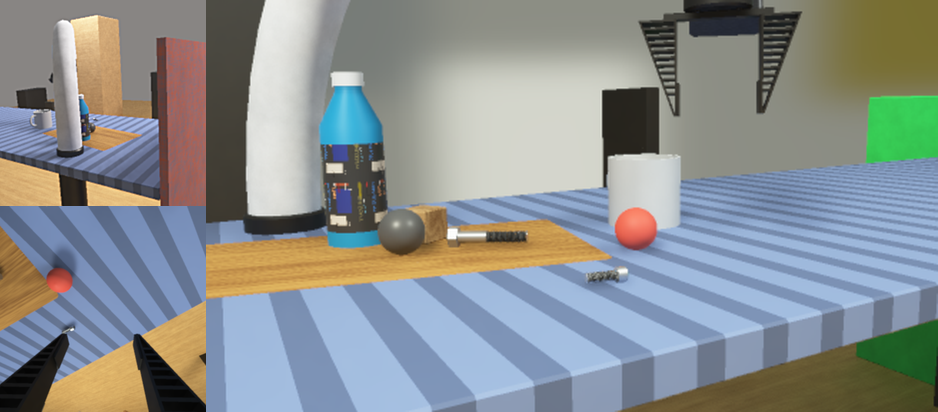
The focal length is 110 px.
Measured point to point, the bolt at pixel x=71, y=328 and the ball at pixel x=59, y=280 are 12 centimeters apart.
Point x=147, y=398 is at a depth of 7 centimeters.
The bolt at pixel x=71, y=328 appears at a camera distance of 26 centimeters.
